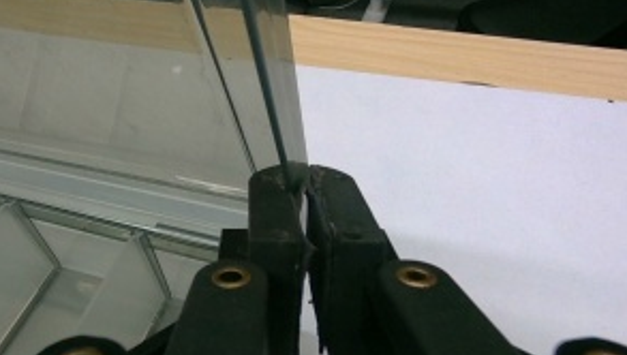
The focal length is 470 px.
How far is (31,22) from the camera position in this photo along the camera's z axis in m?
0.09

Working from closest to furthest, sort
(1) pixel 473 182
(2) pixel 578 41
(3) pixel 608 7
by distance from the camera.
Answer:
(1) pixel 473 182 → (2) pixel 578 41 → (3) pixel 608 7

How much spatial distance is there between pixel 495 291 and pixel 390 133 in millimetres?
89

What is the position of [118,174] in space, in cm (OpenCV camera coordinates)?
(-6.2, -0.1, 14.2)

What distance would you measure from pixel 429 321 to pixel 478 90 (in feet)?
0.70

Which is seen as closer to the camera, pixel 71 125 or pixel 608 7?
pixel 71 125

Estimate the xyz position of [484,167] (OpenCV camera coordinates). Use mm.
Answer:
(75, -4, 217)

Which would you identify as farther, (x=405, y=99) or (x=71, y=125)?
(x=405, y=99)

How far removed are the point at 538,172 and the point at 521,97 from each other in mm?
52

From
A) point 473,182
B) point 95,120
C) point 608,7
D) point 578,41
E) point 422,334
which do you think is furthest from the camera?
point 608,7

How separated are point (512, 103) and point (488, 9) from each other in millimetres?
610

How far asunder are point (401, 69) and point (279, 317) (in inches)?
10.24

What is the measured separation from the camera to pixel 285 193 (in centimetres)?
9.3

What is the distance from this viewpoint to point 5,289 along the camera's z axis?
5.81 inches

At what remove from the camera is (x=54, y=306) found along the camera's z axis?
0.16 m

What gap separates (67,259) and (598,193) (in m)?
0.22

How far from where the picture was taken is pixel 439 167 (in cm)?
21.6

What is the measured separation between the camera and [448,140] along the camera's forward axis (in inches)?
9.01

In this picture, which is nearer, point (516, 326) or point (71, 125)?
point (71, 125)

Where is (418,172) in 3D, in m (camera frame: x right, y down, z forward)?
(0.046, -0.002, 0.214)

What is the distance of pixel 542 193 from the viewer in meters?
0.21

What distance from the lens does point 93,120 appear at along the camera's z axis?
0.401 ft

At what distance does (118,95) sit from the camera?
0.354ft
